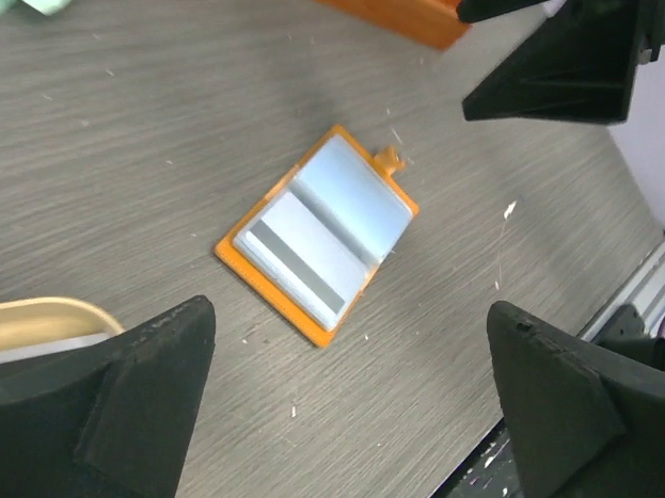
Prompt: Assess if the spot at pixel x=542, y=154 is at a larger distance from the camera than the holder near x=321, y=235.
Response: yep

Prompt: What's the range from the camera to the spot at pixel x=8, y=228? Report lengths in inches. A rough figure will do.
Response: 10 inches

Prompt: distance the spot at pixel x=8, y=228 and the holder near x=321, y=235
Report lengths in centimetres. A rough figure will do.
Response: 19 centimetres

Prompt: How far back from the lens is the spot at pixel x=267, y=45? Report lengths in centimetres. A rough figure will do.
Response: 38 centimetres

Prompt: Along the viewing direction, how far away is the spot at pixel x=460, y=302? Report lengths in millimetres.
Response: 408 millimetres

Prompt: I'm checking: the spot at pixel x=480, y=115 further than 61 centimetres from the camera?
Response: nope

